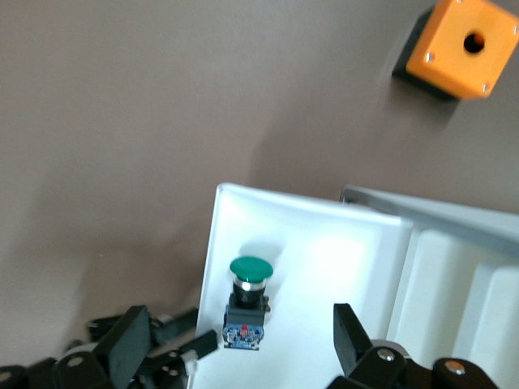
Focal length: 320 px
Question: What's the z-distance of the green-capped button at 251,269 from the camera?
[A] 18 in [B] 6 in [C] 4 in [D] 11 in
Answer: D

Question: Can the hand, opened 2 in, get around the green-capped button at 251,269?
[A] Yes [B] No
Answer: A

